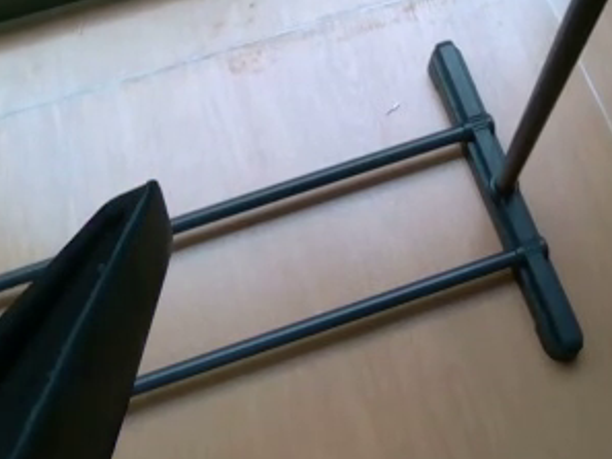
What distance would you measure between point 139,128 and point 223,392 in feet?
1.074

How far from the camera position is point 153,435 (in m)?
0.699

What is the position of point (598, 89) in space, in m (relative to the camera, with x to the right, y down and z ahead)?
(0.348, -0.167, 0.775)

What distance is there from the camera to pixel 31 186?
805 millimetres

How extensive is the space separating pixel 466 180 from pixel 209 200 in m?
0.288

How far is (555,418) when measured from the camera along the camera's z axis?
66.0cm

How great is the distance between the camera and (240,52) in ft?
2.778

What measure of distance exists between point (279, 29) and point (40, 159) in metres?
0.324

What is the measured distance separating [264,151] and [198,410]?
0.296 meters

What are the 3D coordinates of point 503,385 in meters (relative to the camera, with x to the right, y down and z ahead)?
(0.204, 0.162, 0.678)

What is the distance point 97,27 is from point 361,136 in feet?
1.214

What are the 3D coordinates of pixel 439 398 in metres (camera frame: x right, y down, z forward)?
(0.139, 0.175, 0.687)

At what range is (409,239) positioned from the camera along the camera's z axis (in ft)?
2.420

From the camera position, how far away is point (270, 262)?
29.68 inches

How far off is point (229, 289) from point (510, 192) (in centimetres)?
31.9

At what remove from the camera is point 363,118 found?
2.593 ft

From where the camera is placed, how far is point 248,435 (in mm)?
687

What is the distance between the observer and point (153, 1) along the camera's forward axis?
884 millimetres
